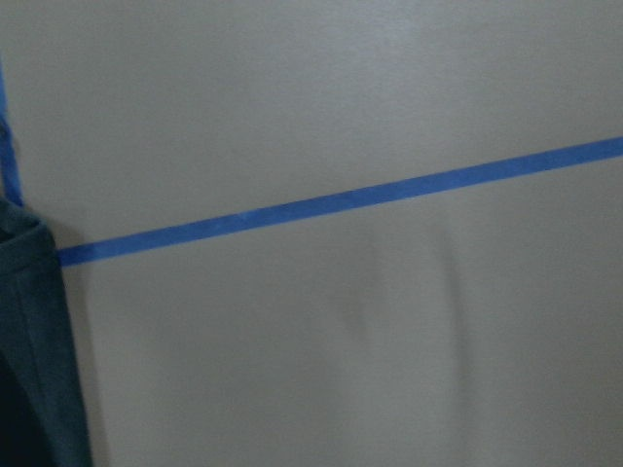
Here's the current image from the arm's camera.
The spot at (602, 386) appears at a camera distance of two hundred twenty-six millimetres.
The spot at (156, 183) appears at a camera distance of two hundred forty-five millimetres.
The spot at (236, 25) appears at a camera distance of two hundred fifty millimetres.
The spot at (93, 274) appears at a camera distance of two hundred forty-three millimetres.
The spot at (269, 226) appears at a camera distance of two hundred forty-one millimetres.
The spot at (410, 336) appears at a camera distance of two hundred thirty-three millimetres.
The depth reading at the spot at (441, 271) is two hundred thirty-five millimetres.
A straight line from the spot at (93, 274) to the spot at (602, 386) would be two hundred seventy millimetres long.
